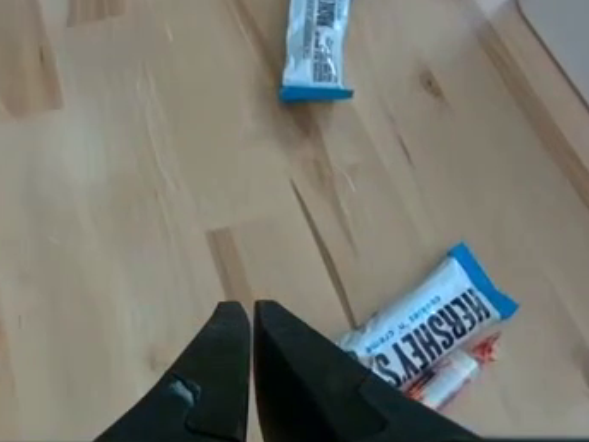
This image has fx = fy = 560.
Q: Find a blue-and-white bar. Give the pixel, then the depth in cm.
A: column 427, row 331, 21.8 cm
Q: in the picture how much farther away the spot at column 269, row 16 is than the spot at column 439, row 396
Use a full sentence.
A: Measured from the camera, the spot at column 269, row 16 sits behind the spot at column 439, row 396 by 7.9 cm.
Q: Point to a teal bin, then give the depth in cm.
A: There isn't a teal bin in this view.
